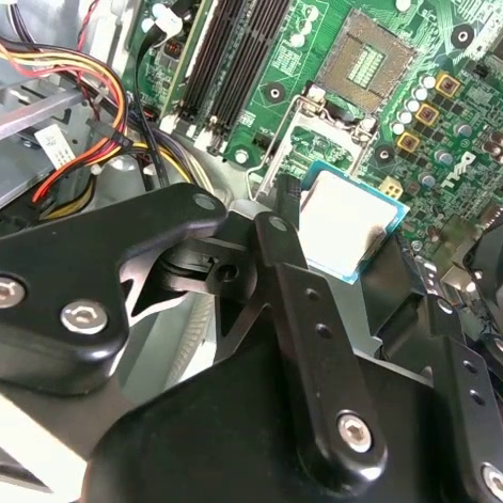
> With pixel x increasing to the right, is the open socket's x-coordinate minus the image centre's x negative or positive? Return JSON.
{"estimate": "positive"}
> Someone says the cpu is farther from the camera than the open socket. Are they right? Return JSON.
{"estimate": "no"}
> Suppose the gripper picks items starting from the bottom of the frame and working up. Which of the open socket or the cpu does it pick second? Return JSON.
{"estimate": "the open socket"}
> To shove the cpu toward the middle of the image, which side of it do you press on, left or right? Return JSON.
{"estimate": "right"}
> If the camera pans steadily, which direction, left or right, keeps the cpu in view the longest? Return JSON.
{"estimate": "right"}
